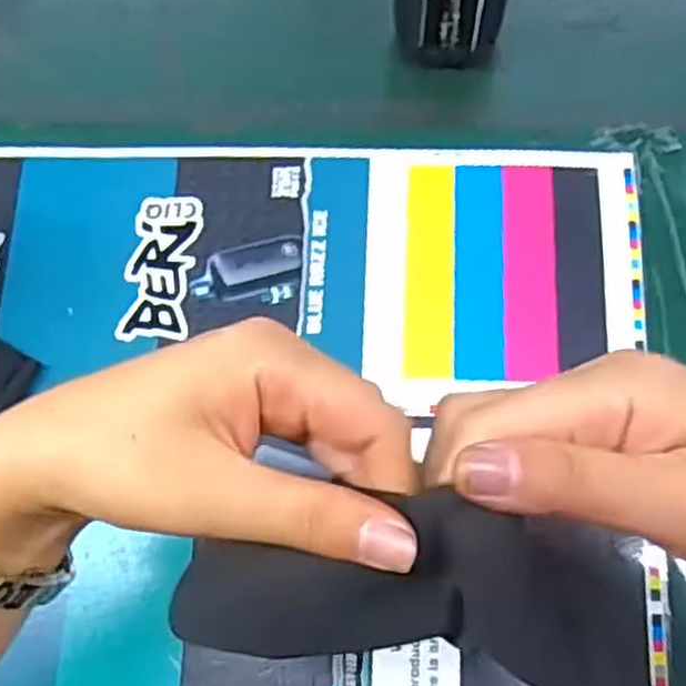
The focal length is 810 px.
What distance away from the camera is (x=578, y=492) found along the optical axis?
21.0cm

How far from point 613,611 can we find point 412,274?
19.8 centimetres

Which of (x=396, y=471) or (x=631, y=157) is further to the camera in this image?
(x=631, y=157)

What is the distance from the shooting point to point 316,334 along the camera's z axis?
437mm

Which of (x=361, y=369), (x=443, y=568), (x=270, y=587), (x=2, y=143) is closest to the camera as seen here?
(x=443, y=568)

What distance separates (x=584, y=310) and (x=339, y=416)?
0.787 ft

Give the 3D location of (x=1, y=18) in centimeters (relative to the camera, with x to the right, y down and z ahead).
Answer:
(-21.5, -20.4, 51.6)

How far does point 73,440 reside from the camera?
0.233m

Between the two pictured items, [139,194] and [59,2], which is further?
[59,2]

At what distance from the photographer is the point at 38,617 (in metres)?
0.398

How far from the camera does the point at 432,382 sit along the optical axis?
0.428 meters

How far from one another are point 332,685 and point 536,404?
0.220m

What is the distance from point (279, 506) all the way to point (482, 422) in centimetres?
6.1

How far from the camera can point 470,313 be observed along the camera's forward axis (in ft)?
1.425

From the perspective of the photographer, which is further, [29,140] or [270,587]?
[29,140]

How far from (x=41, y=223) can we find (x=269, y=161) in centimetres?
13.5

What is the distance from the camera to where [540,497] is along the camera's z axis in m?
0.211

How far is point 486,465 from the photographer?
0.688ft

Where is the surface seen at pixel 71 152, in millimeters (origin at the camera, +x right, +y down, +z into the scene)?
(-160, -112, 481)

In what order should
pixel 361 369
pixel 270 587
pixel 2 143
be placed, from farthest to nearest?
pixel 2 143 → pixel 361 369 → pixel 270 587

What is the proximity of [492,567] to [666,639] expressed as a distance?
20.7cm

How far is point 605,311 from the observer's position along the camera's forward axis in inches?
16.95

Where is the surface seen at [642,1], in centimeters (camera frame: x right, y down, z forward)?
(18.2, -20.8, 50.1)
